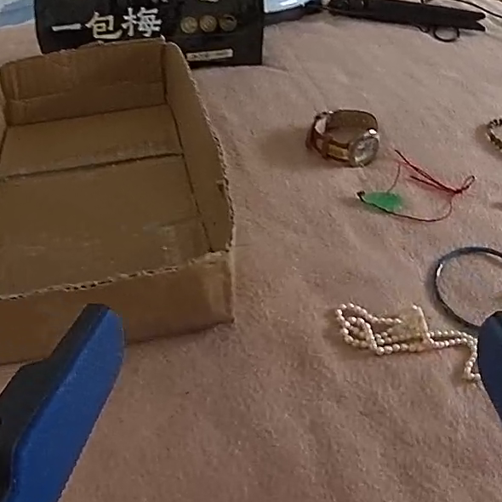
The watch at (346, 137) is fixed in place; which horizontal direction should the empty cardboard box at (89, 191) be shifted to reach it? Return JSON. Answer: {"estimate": "right"}
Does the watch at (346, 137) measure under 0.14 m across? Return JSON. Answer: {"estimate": true}
